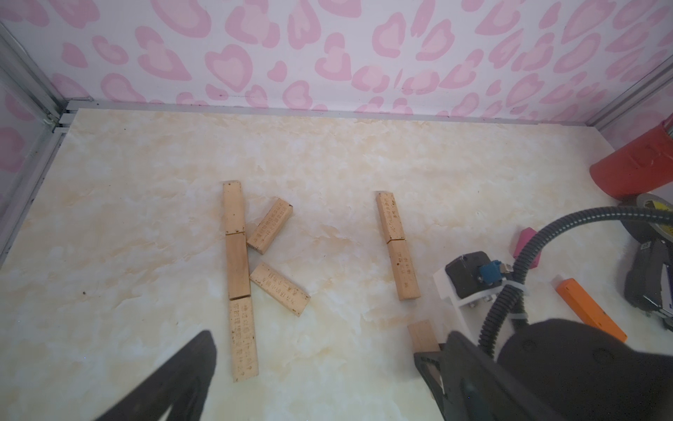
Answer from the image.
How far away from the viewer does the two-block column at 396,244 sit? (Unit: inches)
It's 13.2 inches away.
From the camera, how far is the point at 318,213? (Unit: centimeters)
About 35.6 centimeters from the camera.
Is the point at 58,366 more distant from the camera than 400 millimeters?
no
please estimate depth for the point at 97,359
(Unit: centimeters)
23.8 centimeters.
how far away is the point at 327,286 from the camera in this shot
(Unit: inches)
Somewhere near 12.1 inches.
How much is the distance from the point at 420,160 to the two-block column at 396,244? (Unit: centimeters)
Roughly 18.5 centimeters in a straight line.
